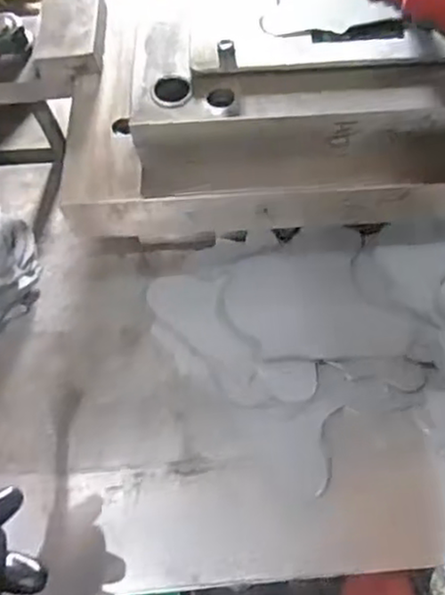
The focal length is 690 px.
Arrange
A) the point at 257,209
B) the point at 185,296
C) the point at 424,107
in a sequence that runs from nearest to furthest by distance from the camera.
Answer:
the point at 424,107 < the point at 257,209 < the point at 185,296

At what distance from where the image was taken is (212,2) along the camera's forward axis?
0.52 m

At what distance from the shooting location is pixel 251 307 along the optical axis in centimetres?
59.0

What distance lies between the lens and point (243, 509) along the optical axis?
1.797ft

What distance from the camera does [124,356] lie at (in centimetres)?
60.9

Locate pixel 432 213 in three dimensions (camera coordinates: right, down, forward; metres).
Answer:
(0.183, -0.073, 0.589)

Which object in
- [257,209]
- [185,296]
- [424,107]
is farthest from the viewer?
[185,296]

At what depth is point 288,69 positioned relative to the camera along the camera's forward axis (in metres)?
0.49

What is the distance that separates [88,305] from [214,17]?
27.3cm

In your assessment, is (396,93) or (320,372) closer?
(396,93)

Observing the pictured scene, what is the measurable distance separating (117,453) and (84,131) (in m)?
0.26

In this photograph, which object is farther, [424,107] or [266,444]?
[266,444]

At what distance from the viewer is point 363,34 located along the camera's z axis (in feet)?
1.63

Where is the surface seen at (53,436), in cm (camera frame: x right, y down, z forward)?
(-13.7, 11.2, 59.1)

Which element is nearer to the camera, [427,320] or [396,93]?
[396,93]

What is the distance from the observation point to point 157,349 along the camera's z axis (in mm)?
603

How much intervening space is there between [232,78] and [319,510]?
333 millimetres

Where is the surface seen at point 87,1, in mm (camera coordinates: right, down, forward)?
(-116, -256, 591)

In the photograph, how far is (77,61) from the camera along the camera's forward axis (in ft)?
1.86

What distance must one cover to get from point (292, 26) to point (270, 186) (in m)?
0.12

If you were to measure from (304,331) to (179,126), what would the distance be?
203mm

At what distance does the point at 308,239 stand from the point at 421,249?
0.331 feet

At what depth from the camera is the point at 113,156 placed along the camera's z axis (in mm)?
533
